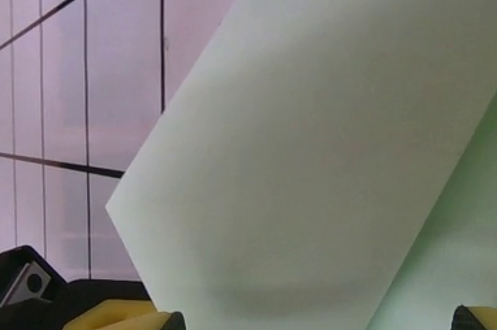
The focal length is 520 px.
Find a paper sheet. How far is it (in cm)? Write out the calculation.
Pixel: (269, 209)
Edges: (236, 3), (472, 132)
Span in the image = sqrt((472 - 236)^2 + (132 - 3)^2) = 269 px
Actual span ≈ 5.3 cm
Distance = focal length * actual span / span in the image = 520 * 5.3 / 269 = 10.2 cm
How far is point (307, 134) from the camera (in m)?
0.105
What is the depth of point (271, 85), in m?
0.105
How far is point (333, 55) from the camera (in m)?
0.100
